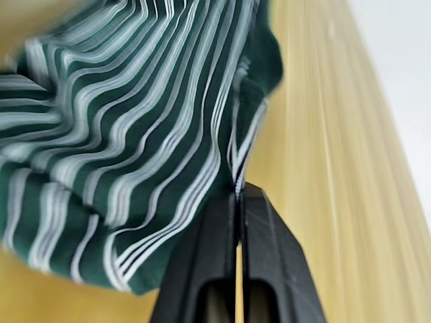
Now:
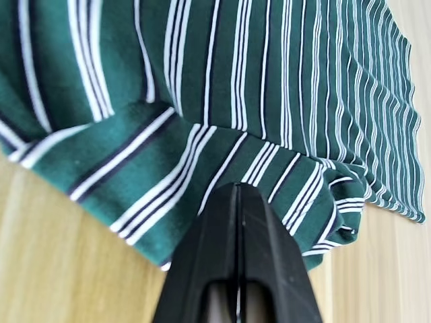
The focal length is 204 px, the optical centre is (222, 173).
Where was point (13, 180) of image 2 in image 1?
out of view
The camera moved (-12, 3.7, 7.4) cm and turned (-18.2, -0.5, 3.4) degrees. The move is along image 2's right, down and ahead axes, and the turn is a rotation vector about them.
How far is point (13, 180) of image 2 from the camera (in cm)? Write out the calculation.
Same point in image 1: out of view, so can't triangulate
Depth ≈ 7.1 cm
